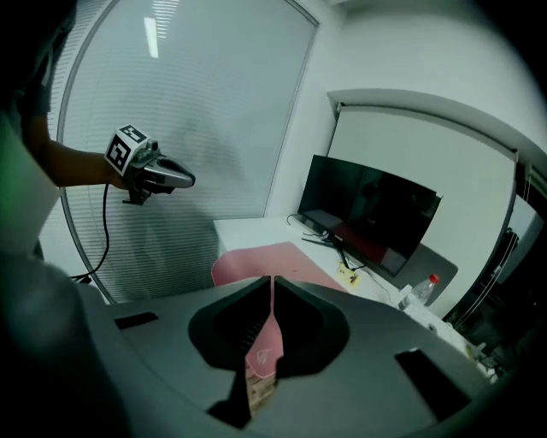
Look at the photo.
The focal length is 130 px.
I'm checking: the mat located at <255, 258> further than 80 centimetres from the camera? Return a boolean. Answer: false
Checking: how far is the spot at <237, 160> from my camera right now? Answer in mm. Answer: about 631 millimetres
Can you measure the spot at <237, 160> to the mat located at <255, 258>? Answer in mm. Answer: about 494 millimetres
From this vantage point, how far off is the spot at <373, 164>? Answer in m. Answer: about 0.697 metres
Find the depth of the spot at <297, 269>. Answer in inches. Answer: about 19.0 inches
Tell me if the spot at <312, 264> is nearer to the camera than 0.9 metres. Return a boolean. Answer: true
